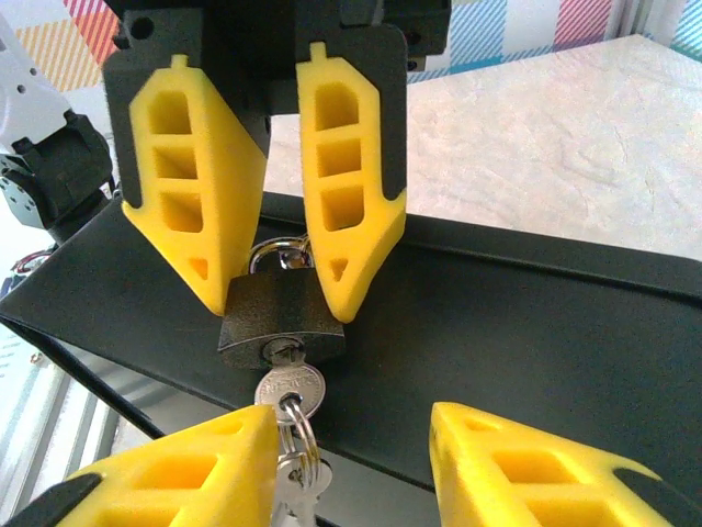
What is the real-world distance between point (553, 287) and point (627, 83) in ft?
1.862

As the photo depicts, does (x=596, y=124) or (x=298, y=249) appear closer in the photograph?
(x=298, y=249)

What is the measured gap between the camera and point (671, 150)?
0.439m

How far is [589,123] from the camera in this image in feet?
1.636

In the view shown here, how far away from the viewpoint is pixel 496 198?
43.0 cm

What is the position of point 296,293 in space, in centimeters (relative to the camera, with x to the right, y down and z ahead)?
(-1.3, 0.8, 11.6)

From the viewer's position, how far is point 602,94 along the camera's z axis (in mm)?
539

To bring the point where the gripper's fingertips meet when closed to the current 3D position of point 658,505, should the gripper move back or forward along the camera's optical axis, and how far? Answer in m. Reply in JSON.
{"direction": "back", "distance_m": 0.038}

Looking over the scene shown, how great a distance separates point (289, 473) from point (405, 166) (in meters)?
0.077

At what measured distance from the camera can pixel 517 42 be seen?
2.268 feet

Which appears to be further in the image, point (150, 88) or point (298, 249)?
point (298, 249)

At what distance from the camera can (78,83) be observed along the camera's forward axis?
2.059 ft

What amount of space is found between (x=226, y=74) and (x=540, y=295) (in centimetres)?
11.1

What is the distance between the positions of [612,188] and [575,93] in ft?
0.673

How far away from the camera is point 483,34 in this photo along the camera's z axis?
26.54 inches

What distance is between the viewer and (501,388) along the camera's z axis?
11.1 centimetres

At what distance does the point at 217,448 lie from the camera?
0.235ft

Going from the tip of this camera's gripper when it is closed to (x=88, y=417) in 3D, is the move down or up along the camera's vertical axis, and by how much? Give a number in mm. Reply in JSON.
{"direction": "down", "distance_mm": 80}

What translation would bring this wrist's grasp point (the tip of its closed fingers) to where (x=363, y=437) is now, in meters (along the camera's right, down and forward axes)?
(0.003, 0.008, 0.015)

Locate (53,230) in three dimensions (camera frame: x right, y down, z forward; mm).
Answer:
(-269, -32, 392)

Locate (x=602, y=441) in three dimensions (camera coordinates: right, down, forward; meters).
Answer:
(0.059, 0.041, 0.098)

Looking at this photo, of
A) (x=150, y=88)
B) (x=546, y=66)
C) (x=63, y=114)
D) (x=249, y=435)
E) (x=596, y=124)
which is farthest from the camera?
(x=546, y=66)

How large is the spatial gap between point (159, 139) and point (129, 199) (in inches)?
0.68

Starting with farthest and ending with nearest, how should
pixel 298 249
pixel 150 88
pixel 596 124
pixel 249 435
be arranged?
pixel 596 124 → pixel 298 249 → pixel 150 88 → pixel 249 435

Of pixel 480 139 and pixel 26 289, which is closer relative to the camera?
pixel 26 289

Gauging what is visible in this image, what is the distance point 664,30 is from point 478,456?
2.689 feet

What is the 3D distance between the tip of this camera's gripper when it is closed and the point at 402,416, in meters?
0.021
